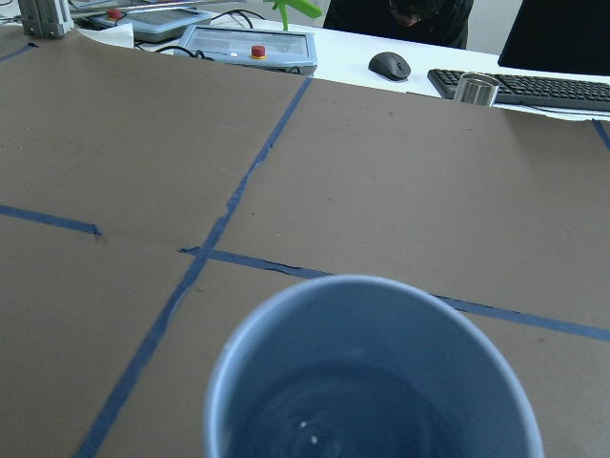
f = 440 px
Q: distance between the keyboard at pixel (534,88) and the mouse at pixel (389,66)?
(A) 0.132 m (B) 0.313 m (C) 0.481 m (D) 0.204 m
(B) 0.313 m

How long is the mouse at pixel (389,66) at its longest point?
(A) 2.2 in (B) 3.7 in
(B) 3.7 in

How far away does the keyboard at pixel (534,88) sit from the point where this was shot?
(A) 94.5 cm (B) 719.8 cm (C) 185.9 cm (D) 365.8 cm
(A) 94.5 cm

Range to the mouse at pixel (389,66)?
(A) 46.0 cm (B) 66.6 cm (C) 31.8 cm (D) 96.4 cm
(D) 96.4 cm

